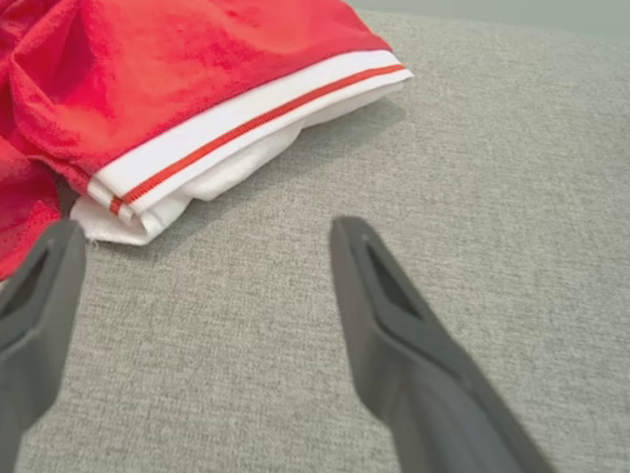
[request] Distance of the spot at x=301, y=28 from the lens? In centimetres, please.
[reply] 24.2cm
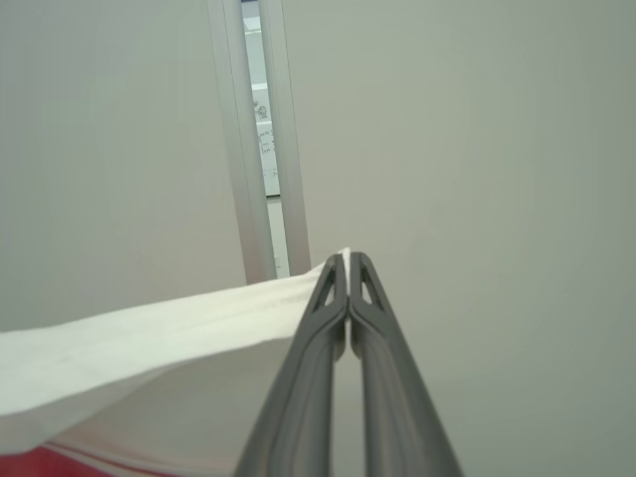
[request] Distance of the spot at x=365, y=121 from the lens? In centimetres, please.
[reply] 40.6cm
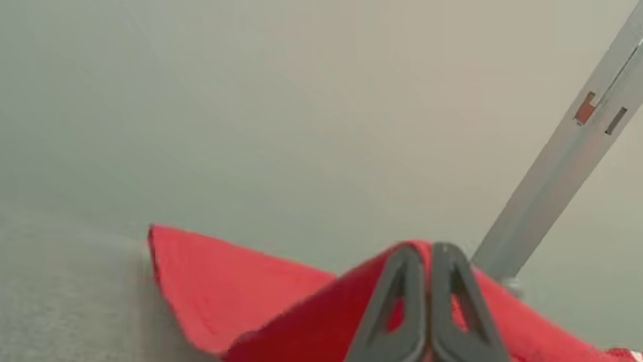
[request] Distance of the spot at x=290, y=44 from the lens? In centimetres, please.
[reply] 55.4cm
